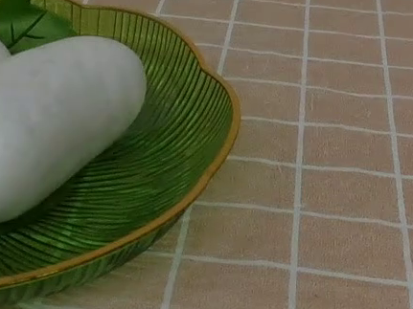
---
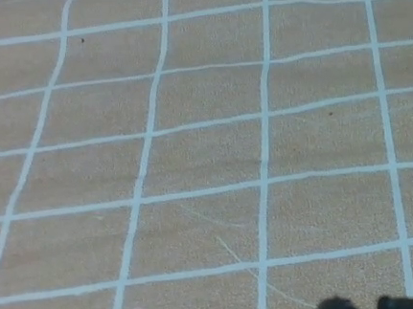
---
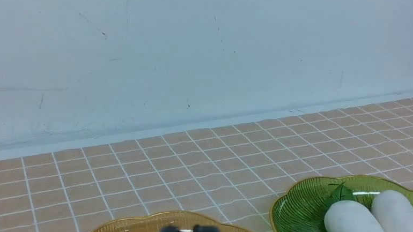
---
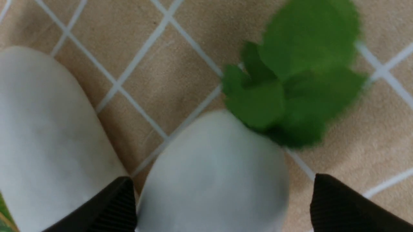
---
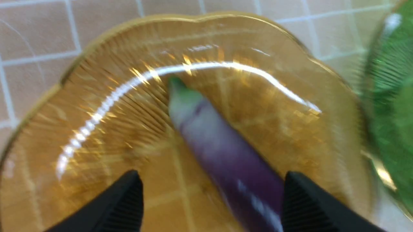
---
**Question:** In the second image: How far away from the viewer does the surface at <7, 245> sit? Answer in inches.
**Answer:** Roughly 13.0 inches.

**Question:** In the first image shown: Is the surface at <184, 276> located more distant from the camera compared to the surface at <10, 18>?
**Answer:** no

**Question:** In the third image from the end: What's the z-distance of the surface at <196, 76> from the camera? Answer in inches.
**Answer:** I'd say 35.3 inches.

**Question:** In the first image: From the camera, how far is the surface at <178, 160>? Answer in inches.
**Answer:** Approximately 14.1 inches.

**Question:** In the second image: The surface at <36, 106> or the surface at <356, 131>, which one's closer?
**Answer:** The surface at <356, 131> is closest.

